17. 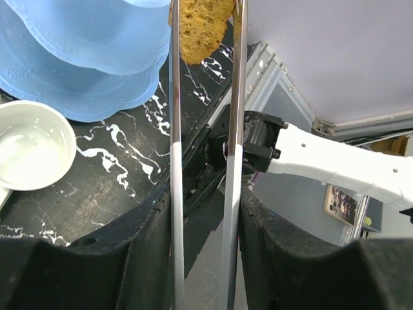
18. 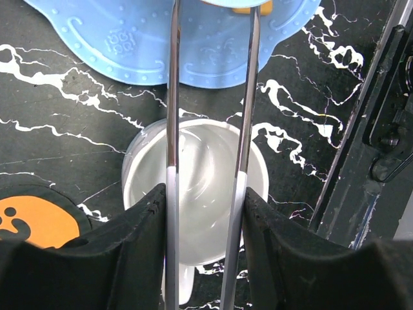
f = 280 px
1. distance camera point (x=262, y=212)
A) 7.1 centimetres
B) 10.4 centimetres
B
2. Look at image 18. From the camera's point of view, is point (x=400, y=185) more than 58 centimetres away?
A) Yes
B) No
B
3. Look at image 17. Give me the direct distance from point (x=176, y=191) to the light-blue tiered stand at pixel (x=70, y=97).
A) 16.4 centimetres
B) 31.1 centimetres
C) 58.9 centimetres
B
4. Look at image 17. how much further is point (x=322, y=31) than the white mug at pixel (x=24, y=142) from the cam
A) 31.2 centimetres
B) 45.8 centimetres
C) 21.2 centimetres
C
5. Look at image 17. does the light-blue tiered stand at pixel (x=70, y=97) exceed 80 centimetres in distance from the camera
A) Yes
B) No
B
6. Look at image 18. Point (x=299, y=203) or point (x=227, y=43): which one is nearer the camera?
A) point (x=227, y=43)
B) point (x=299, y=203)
A
